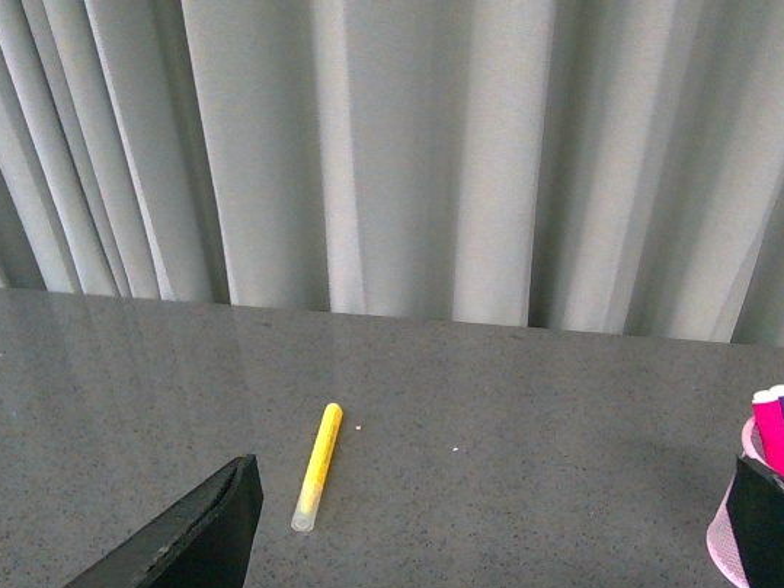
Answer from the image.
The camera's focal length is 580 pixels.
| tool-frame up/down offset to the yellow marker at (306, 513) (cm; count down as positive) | 23 |
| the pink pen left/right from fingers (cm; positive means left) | -18 |
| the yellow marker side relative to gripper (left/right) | left |
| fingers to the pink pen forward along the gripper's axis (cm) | 19 |
